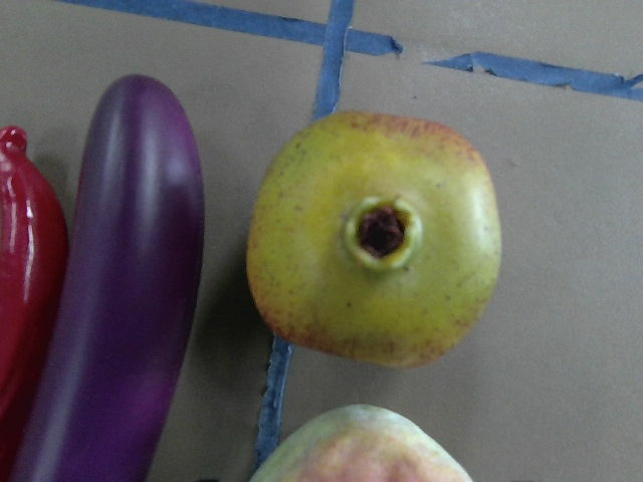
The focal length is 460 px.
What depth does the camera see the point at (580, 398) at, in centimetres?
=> 18.1 cm.
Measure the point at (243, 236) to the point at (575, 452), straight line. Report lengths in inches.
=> 6.0 in.
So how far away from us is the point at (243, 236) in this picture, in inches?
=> 7.3 in.
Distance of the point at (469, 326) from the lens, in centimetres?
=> 12.2 cm.
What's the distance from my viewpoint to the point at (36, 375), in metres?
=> 0.154 m.
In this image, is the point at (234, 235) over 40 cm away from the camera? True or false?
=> False.
